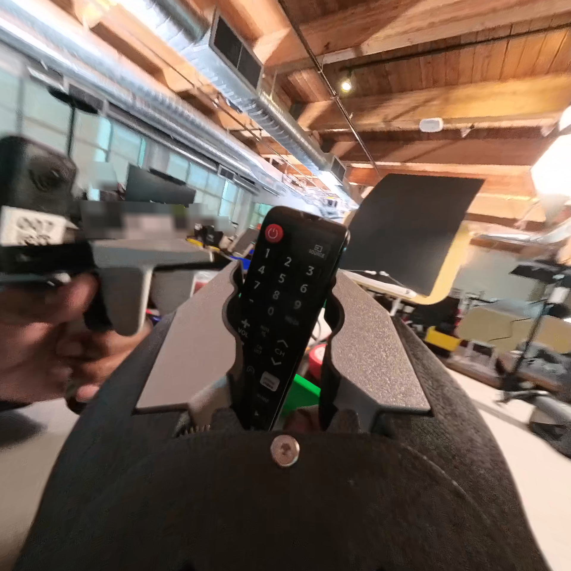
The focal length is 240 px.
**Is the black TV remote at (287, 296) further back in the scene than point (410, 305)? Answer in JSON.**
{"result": false}

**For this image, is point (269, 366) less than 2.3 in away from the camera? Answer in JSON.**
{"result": false}

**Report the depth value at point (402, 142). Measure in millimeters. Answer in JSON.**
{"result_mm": 4298}

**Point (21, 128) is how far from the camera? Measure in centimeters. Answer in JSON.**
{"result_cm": 403.8}

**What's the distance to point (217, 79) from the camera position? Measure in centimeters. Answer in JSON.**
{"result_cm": 261.4}

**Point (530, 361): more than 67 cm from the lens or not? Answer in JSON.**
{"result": true}

